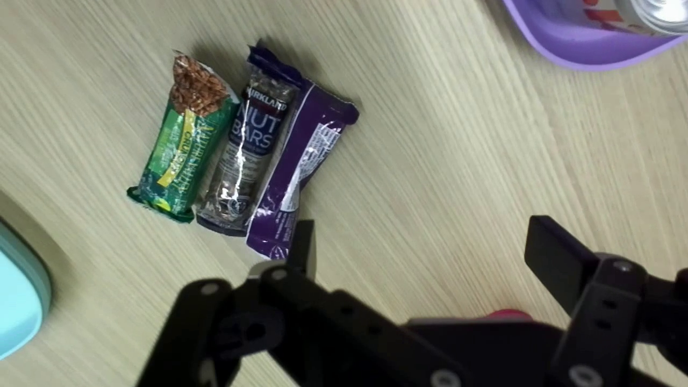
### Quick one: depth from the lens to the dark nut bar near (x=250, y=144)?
Around 28.2 centimeters

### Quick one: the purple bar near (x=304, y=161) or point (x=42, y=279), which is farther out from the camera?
Point (x=42, y=279)

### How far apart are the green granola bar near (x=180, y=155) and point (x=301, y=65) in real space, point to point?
Around 10.8 centimeters

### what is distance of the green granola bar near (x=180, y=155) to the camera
Around 28.2 centimeters

